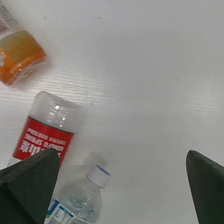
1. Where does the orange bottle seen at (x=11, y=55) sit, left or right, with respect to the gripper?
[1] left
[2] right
1
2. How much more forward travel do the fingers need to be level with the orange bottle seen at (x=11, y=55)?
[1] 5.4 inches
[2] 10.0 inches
1
